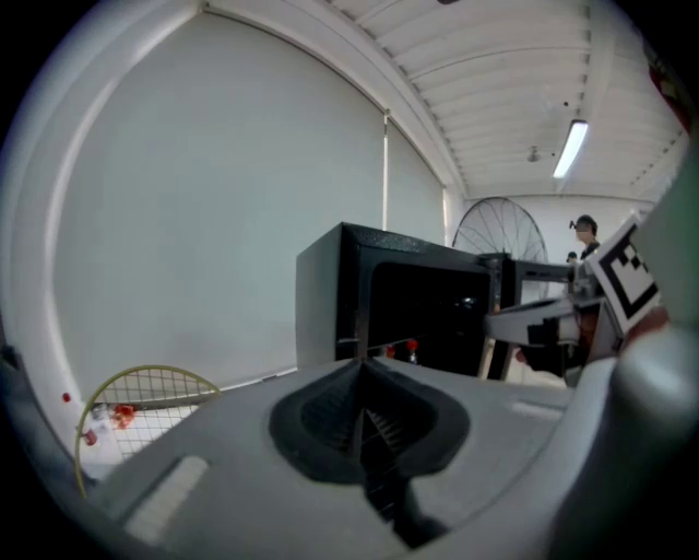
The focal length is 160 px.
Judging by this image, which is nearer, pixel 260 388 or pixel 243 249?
pixel 260 388

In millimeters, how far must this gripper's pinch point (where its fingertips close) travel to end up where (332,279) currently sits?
76

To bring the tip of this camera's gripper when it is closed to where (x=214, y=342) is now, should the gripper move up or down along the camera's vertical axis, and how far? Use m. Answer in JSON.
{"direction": "down", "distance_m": 0.203}

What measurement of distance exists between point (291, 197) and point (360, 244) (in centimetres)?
70.7

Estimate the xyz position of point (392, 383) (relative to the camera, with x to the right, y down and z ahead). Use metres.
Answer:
(0.018, 0.055, 0.076)

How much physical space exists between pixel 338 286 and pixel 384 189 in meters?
1.284

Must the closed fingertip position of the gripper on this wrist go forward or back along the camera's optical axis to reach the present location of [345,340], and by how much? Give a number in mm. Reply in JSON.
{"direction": "forward", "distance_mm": 42}

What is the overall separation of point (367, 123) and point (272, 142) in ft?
2.910

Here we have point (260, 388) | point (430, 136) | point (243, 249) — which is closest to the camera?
point (260, 388)

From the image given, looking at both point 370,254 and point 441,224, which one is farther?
point 441,224

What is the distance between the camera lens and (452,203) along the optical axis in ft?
7.938

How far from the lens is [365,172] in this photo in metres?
1.041

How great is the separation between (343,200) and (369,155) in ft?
1.651

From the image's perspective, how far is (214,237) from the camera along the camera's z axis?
0.491m

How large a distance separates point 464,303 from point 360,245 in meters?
0.324

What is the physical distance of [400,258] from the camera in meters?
0.189

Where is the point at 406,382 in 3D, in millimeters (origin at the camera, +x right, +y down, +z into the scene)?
(24, 53, 72)

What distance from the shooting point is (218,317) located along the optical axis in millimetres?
510

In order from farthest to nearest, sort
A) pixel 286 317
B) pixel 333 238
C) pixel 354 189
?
pixel 354 189
pixel 286 317
pixel 333 238

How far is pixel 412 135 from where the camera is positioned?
1.453 metres

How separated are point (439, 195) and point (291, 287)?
2505 mm

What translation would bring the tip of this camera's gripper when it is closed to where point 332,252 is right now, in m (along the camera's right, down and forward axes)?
(-0.033, -0.077, 0.049)

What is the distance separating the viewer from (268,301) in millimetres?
651

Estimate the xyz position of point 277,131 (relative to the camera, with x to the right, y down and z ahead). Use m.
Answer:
(-0.384, -0.694, 0.597)

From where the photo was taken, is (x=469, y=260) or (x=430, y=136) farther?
(x=430, y=136)

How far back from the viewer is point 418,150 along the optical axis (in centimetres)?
166.0

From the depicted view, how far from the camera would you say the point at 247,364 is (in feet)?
1.882
